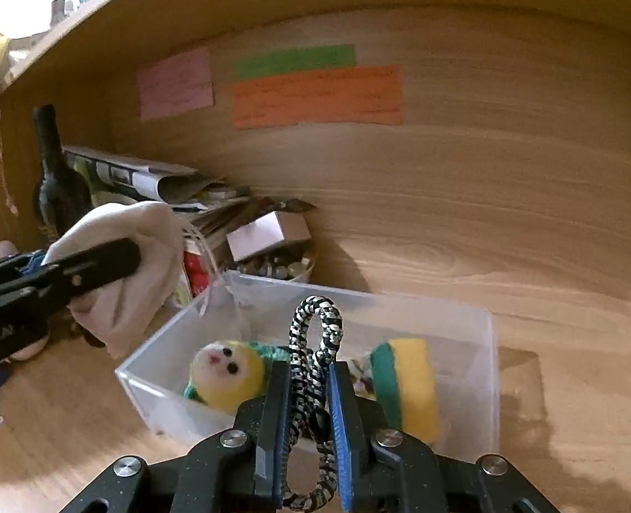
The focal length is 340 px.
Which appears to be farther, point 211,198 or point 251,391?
point 211,198

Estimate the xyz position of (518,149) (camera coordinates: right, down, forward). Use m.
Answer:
(0.203, -0.114, 0.291)

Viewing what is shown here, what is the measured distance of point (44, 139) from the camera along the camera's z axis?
26.2cm

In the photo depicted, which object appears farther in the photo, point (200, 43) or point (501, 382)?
point (200, 43)

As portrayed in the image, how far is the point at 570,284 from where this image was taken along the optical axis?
12.31 inches

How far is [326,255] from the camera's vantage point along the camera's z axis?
0.433 metres

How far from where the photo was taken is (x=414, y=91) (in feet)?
1.022

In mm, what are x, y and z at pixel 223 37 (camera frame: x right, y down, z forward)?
(-112, -278, 354)

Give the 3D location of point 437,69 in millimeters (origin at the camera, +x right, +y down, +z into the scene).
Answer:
(121, -190, 291)

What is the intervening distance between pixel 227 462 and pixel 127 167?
361mm

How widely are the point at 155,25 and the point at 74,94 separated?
0.263m

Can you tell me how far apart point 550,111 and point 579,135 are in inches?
1.53

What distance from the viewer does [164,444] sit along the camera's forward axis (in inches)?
9.16

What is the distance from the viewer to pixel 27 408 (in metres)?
0.249

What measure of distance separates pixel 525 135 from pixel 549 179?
0.168 feet

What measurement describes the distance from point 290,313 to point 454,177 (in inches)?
8.66

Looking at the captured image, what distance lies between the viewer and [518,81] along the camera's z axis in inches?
10.27

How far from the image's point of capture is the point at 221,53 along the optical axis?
0.367 m

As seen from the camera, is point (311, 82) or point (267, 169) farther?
point (267, 169)

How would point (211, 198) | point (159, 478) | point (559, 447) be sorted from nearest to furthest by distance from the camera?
point (159, 478)
point (559, 447)
point (211, 198)

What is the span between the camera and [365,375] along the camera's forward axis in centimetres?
22.4

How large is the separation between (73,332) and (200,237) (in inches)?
9.58

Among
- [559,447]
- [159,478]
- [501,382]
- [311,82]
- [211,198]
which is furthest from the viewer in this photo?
[211,198]
